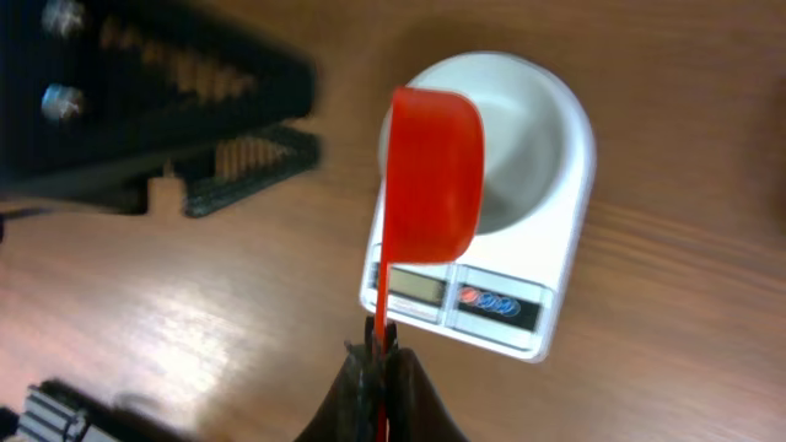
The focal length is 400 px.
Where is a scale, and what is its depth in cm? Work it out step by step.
Pixel: (484, 300)
Edges: (480, 345), (508, 54)
Span in the image = sqrt((508 - 480)**2 + (345 - 54)**2) = 292 px
Real span ~ 21.7 cm
Depth = focal length * real span / span in the image = 400 * 21.7 / 292 = 29.7 cm
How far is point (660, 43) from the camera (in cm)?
30.4
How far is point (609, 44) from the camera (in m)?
0.315
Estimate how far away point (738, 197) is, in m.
0.284
